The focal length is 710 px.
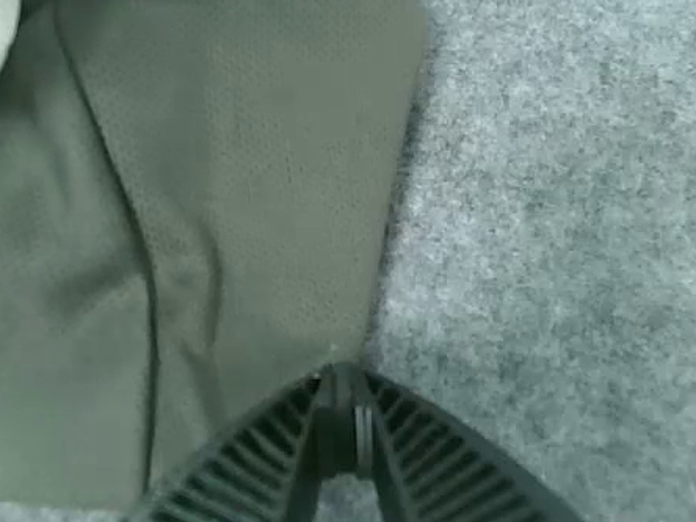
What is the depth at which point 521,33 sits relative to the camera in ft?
0.602

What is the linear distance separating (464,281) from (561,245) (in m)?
0.026

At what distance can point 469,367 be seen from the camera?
0.157 m

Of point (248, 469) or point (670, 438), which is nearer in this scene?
point (248, 469)

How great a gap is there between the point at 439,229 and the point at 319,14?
0.055m

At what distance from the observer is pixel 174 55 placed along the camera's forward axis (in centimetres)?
14.7

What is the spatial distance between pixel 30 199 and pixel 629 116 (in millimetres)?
139

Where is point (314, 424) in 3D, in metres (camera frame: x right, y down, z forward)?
(-0.005, 0.026, 0.115)

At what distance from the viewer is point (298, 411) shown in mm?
119

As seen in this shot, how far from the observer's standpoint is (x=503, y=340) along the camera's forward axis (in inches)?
6.27

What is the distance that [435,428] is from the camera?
11.0cm

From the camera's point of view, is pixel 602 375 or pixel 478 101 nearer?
pixel 602 375

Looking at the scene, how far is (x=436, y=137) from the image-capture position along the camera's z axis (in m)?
0.174

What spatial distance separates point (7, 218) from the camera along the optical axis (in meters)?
0.140

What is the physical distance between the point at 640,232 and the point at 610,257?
0.010m

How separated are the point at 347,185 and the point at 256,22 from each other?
0.038 meters

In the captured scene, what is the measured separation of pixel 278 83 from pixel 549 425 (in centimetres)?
9.4

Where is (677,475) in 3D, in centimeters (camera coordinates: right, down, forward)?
(7.2, 4.7, 15.1)

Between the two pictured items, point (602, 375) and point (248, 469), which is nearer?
point (248, 469)

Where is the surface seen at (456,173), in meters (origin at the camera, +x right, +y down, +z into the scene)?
(0.027, -0.021, 0.171)

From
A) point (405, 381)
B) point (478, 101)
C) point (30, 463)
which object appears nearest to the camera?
point (30, 463)

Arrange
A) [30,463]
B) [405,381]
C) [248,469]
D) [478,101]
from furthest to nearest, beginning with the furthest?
[478,101], [405,381], [30,463], [248,469]

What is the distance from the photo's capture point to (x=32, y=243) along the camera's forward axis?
0.140 meters
